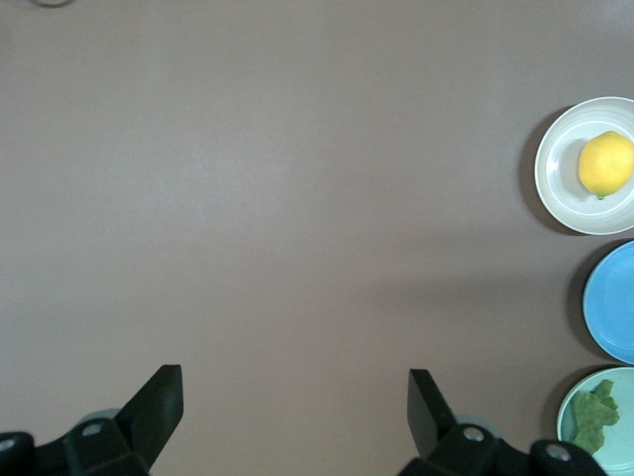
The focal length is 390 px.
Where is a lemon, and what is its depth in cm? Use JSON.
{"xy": [606, 164], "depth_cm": 52.1}
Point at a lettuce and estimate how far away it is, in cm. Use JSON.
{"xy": [594, 416], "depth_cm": 59.2}
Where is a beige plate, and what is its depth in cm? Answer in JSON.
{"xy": [555, 188], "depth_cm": 57.4}
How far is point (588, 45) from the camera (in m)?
0.560
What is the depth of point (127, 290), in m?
0.626
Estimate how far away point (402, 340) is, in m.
0.615
